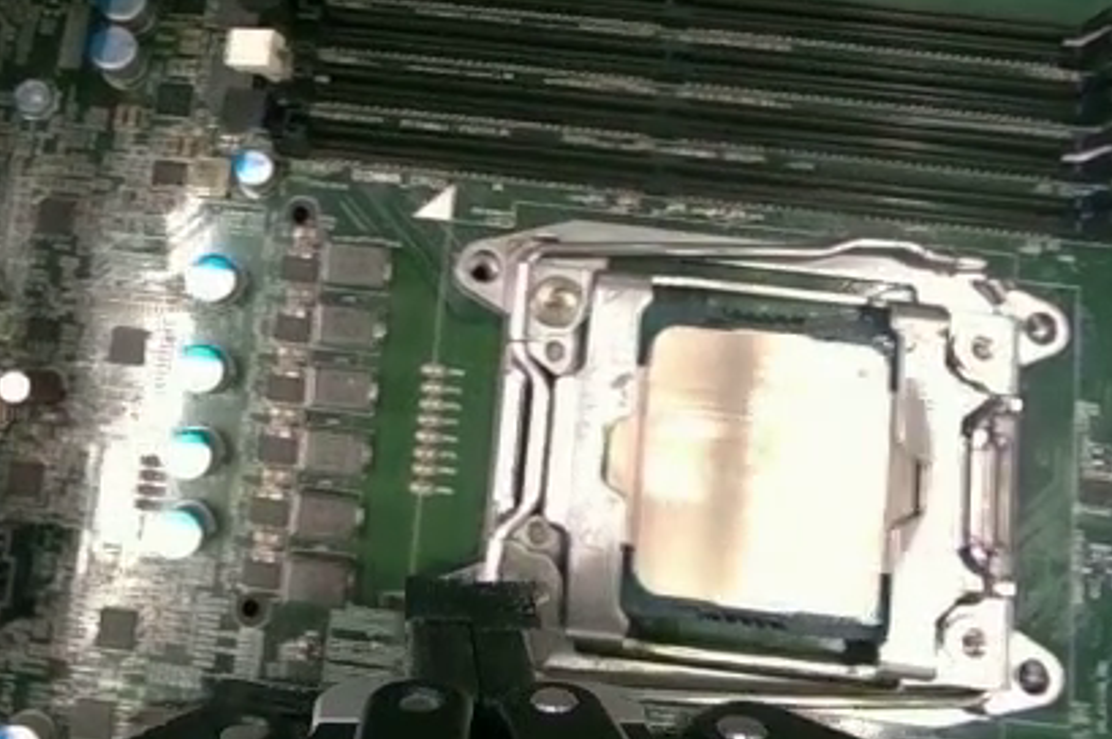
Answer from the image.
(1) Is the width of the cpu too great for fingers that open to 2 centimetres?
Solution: Yes.
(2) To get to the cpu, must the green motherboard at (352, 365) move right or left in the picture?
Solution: Right.
